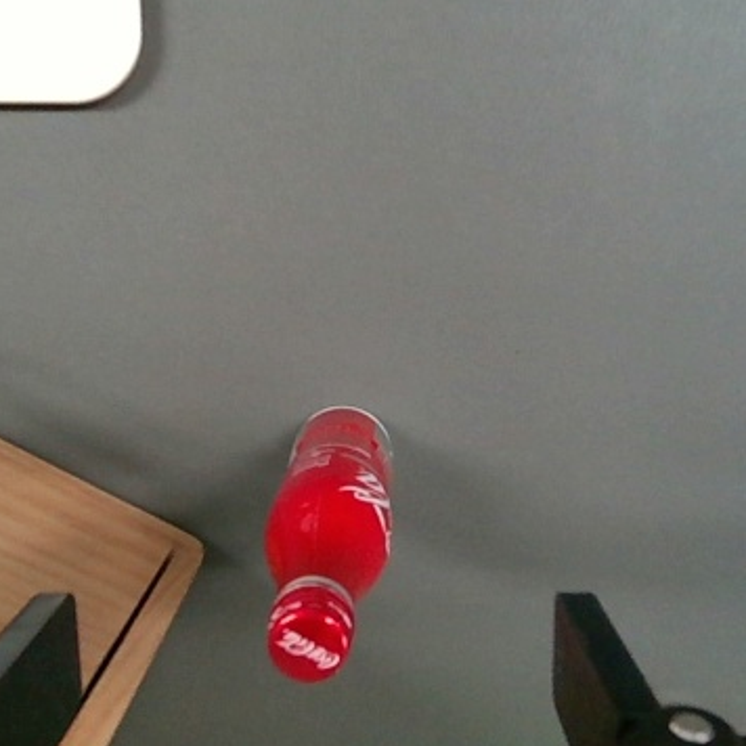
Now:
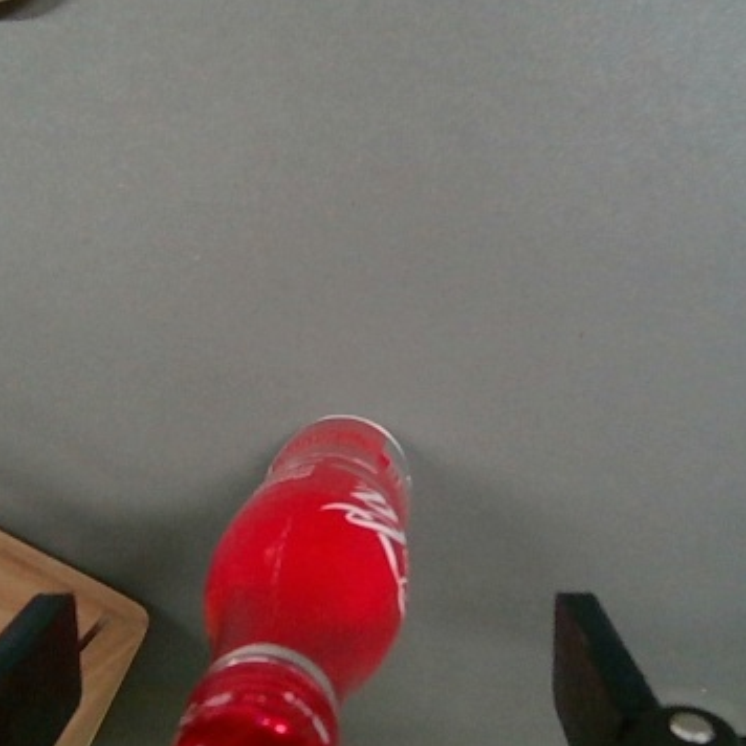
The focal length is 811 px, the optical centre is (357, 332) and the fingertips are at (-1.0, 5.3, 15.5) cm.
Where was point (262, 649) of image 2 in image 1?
[312, 578]
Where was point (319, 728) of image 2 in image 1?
[346, 619]
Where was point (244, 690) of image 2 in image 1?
[307, 601]
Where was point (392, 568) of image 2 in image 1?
[382, 527]
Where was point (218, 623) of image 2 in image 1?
[281, 563]
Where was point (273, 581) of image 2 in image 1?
[313, 539]
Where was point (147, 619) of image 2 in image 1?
[203, 549]
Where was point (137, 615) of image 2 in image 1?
[195, 546]
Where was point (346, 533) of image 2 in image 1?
[355, 506]
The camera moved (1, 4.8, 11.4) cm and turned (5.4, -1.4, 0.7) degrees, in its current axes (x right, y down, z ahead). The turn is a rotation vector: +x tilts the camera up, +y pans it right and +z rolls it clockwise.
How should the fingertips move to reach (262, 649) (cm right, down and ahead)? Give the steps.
Match in image 1: (312, 578)
Lens distortion: small
Corrected for the turn = (312, 578) rotated by (-5.4, 1.4, -0.7) degrees = (334, 664)
Disparity in x = 334 - 262 = 72 px
Pixels from centre = 334 - 357 = -23 px
Depth = (focal length × move right - pixels from centre × move ahead) / disparity = (811 × 1 - (-23) × 11.4) / 72 = (811 - (-262.2)) / 72 = 1073.2 / 72 = 14.9 cm
Right of the camera = (x - centre x) × depth / focal length = (262 - 357) × 14.9 / 811 = -1.7 cm
Down from the camera = (y - centre y) × depth / focal length = (649 - 332) × 14.9 / 811 = 5.8 cm
Offset = (right, down, depth) - fingertips = (-1.7, 5.8, 14.9) - (-1.0, 5.3, 15.5) = (-0.7, 0.5, -0.6) cm
If I closed now, would that point be between the fingertips? yes
